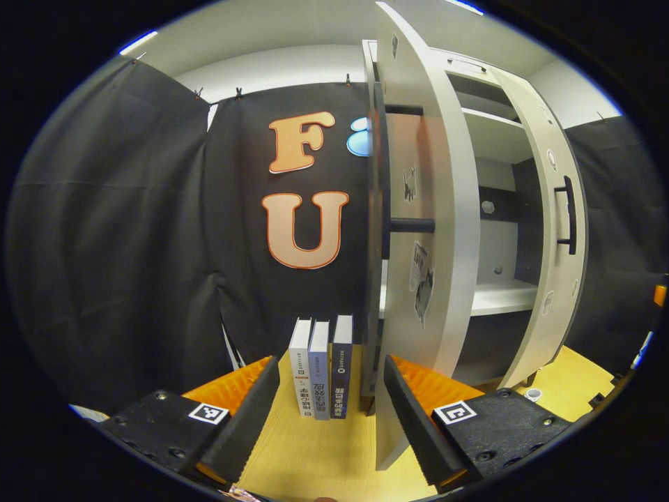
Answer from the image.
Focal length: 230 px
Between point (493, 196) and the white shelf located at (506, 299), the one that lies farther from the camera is point (493, 196).
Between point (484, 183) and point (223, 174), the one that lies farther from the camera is point (223, 174).
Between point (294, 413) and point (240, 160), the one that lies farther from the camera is point (240, 160).
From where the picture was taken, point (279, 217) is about 0.83 m away.
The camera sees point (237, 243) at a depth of 0.85 m.
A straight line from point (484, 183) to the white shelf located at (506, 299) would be 0.43 m long.
